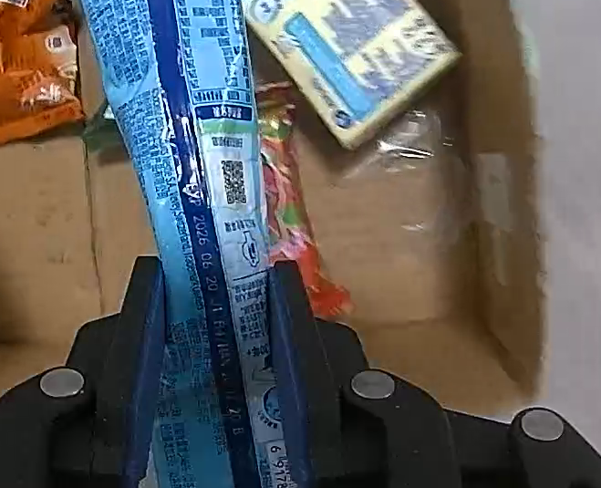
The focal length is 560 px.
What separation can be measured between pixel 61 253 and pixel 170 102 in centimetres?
21.4

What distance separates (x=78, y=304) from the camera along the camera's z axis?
11.70 inches

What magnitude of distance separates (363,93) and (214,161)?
11.1 centimetres

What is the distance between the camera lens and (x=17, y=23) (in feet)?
0.828

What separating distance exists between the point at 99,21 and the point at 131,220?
0.613 feet

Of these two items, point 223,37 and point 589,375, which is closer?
point 223,37

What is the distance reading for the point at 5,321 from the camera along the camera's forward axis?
0.306 meters

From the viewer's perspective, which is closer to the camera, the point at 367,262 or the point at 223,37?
the point at 223,37

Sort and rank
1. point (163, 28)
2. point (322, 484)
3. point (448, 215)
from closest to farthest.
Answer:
1. point (322, 484)
2. point (163, 28)
3. point (448, 215)

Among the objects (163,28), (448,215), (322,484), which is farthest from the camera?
(448,215)

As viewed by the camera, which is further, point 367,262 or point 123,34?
point 367,262

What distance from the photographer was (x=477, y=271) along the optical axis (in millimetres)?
262

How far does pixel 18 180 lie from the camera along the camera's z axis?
295 mm

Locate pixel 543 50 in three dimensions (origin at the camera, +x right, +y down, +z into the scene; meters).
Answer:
(0.126, -0.091, 0.256)

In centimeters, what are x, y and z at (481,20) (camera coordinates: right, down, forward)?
(6.6, -7.5, 18.0)

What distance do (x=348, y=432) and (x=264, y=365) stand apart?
0.147ft

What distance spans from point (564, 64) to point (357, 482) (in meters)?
0.252

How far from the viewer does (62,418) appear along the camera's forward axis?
0.239 feet

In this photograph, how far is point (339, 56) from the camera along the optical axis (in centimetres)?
20.9

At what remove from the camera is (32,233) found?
0.974ft

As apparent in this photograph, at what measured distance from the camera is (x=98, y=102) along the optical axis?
0.923ft

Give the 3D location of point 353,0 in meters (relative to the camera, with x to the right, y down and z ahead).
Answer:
(0.022, -0.093, 0.203)

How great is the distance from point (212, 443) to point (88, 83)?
0.748 feet
